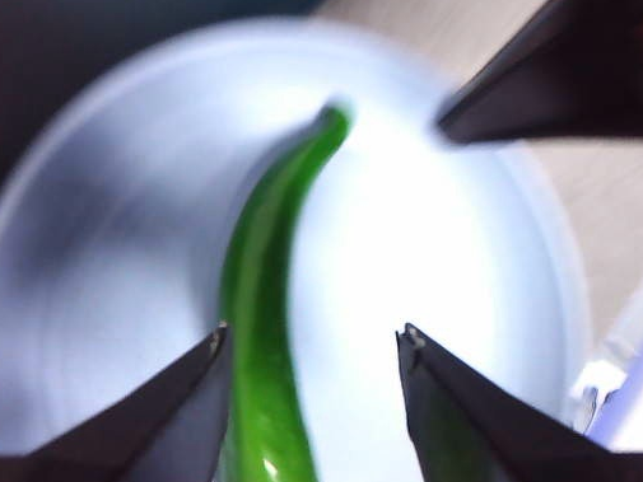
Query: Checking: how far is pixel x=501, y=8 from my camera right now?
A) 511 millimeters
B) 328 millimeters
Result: B
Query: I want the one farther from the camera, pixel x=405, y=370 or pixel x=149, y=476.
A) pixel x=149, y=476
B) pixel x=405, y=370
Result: B
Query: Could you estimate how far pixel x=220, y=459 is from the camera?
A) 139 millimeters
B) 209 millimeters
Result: B
